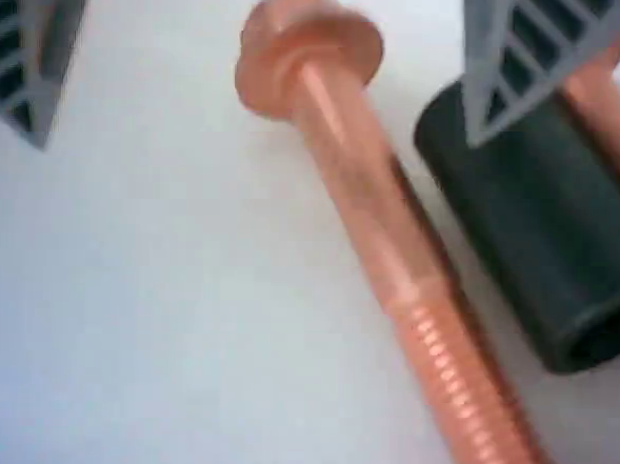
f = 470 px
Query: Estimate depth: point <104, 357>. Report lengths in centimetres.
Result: 17cm.
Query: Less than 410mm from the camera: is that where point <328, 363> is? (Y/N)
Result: Y.
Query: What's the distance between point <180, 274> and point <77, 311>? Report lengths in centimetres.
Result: 4cm.
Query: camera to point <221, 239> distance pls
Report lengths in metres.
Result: 0.15m.
